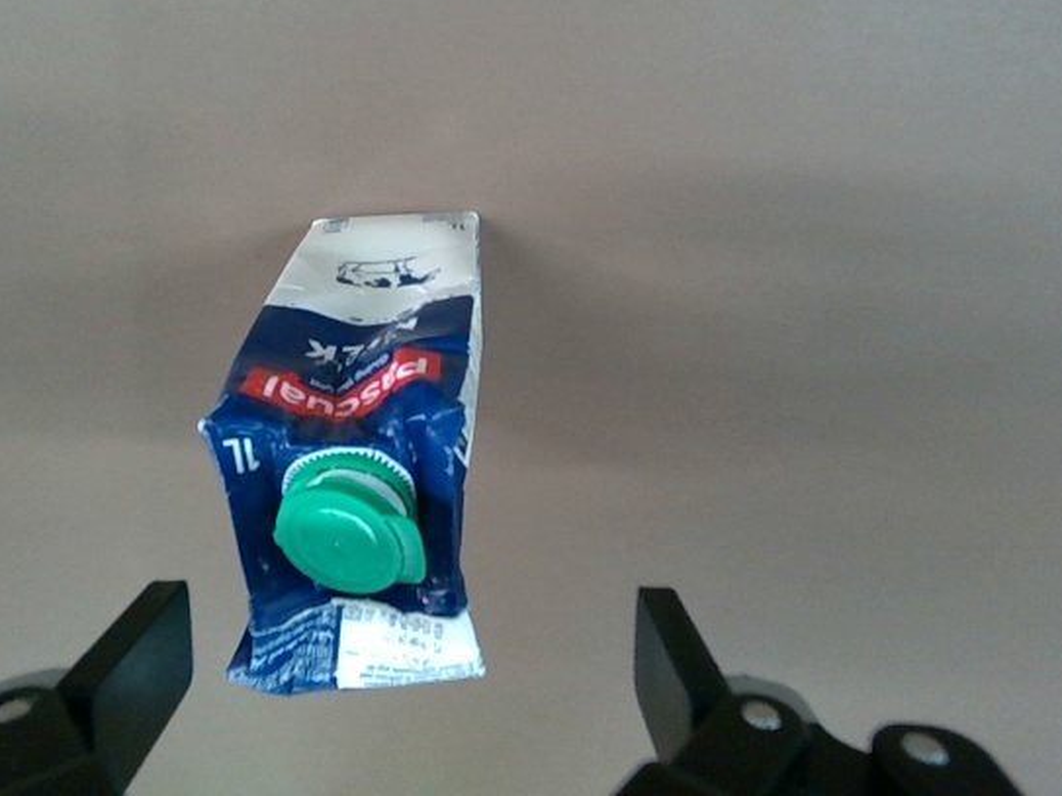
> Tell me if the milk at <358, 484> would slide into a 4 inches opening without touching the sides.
yes
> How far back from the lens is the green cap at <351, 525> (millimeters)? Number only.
162
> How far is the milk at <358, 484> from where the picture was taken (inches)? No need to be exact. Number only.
6
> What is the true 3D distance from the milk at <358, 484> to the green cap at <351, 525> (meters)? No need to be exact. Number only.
0.01
